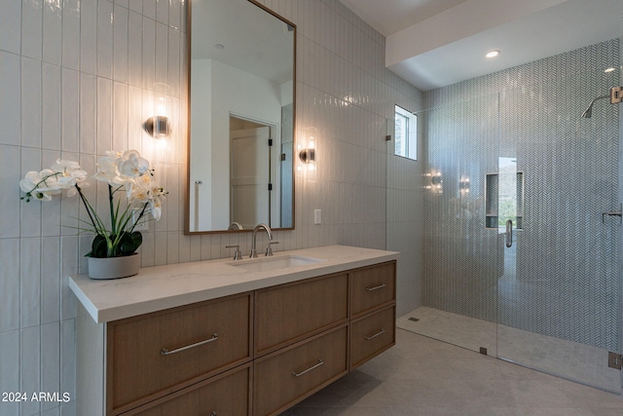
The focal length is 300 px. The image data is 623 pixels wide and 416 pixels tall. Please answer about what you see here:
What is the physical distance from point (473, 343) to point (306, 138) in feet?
7.39

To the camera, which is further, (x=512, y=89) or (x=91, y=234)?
(x=512, y=89)

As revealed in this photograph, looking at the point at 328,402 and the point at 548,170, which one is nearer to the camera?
the point at 328,402

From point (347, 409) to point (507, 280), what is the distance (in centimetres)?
186

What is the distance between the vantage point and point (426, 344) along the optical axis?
8.82ft

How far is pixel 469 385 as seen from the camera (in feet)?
6.66

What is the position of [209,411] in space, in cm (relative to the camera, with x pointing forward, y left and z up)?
(115, 38, -77)

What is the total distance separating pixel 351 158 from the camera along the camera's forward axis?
2.73 m

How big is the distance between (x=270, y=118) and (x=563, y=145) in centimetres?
238

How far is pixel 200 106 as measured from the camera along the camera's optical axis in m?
1.68

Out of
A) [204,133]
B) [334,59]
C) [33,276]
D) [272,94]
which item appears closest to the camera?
[33,276]

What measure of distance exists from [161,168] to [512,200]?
2724 mm

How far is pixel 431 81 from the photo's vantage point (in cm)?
337

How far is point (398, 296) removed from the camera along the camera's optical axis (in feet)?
10.4

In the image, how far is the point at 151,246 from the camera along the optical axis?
1.50 metres

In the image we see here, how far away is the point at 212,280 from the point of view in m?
1.24

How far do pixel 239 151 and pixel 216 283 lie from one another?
949 mm

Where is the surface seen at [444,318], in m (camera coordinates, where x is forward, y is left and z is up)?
(2.99, -1.31, -1.09)

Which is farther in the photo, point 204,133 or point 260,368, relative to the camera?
point 204,133

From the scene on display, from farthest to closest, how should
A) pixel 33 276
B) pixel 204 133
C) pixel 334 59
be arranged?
pixel 334 59 > pixel 204 133 > pixel 33 276

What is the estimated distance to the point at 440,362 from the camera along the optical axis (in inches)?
92.1

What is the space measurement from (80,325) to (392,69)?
3.24 meters

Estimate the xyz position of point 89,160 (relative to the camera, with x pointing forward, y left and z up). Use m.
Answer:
(1.32, 0.96, 0.21)
